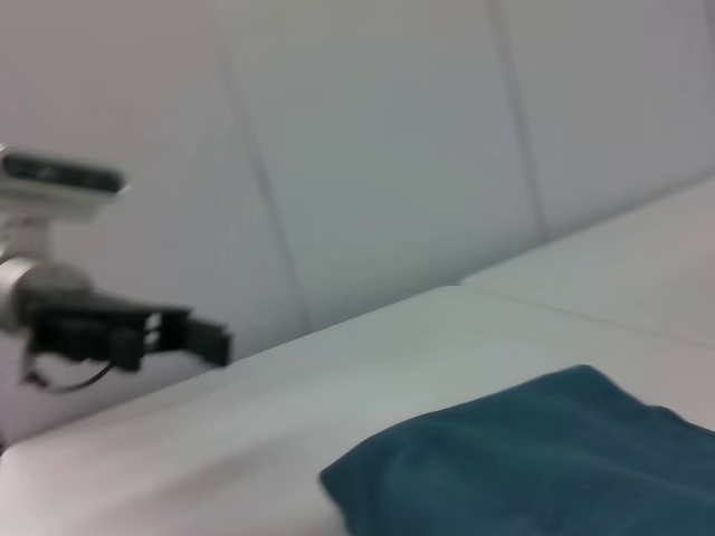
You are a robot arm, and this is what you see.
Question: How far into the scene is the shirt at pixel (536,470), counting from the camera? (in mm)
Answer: 445 mm

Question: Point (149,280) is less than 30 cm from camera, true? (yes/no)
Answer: no

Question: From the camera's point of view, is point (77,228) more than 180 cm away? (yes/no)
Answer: no

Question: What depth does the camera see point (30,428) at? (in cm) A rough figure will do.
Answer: 76 cm

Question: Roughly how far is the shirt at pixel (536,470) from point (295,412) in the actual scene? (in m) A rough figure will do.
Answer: 0.27 m

